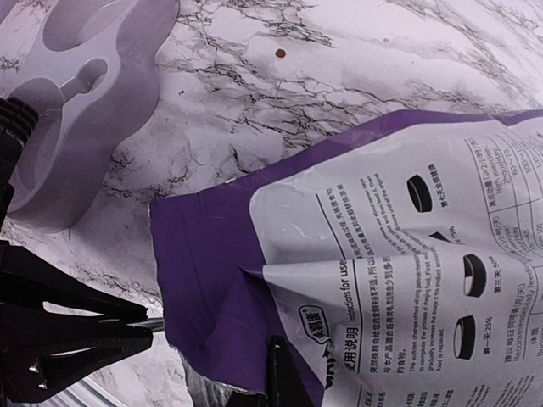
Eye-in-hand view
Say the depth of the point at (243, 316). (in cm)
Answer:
~9 cm
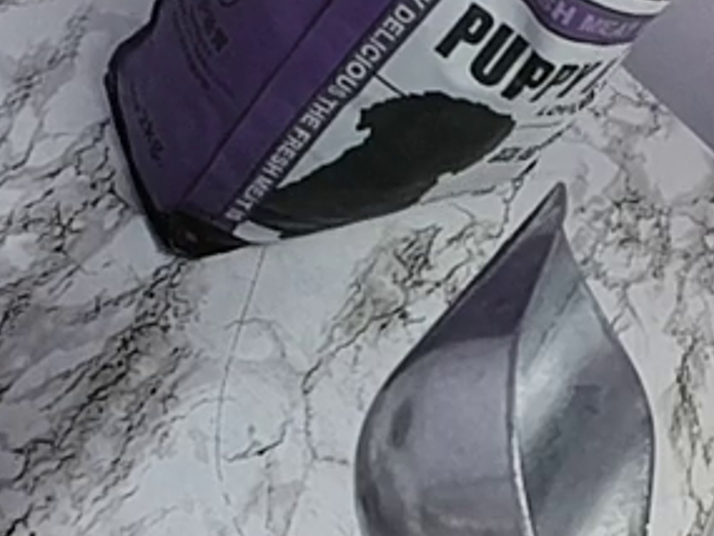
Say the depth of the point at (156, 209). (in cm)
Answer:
~37 cm
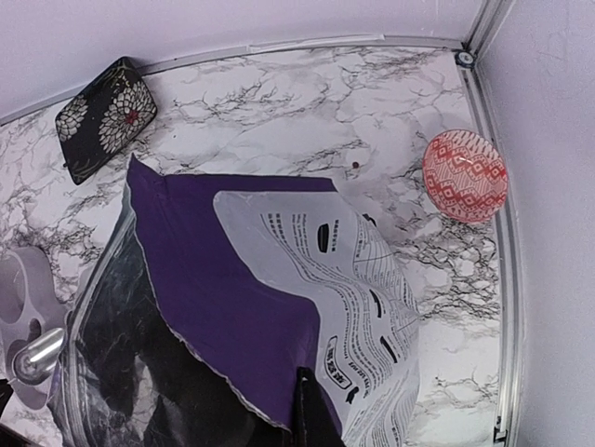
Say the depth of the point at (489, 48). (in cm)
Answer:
~42 cm
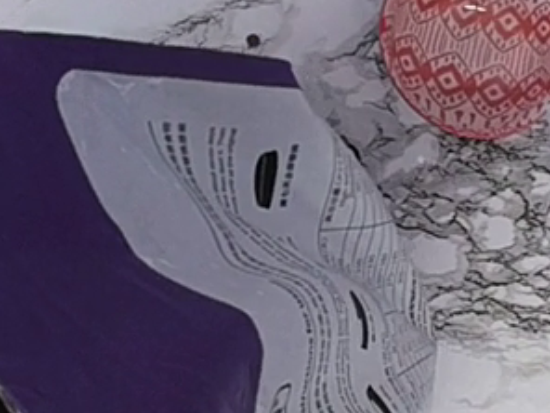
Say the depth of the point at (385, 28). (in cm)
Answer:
~36 cm
